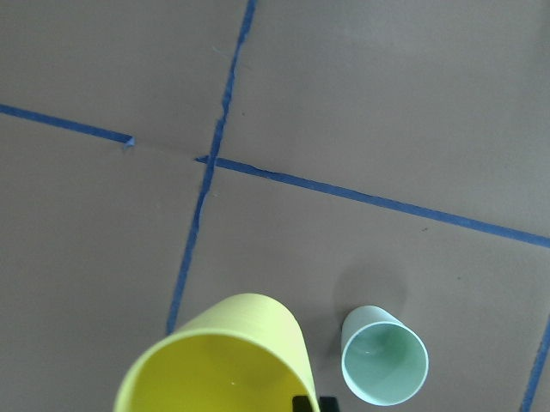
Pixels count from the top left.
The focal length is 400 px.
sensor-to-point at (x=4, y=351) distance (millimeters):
458
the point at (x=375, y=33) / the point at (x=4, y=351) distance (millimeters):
548
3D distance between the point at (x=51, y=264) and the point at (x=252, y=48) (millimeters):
329
